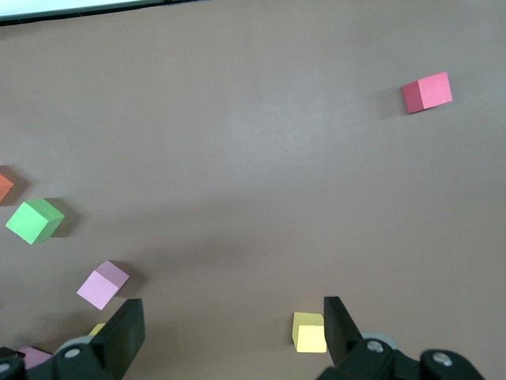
**I'm about to grab the green block at (34, 220). How wide is it? (in millimeters)**
80 millimeters

**Please report the distance between the lens and the green block at (34, 220). (in millimeters)**
583 millimeters

**From where this photo was taken, how far away is the yellow block at (308, 332)? (in millimeters)**
633 millimeters

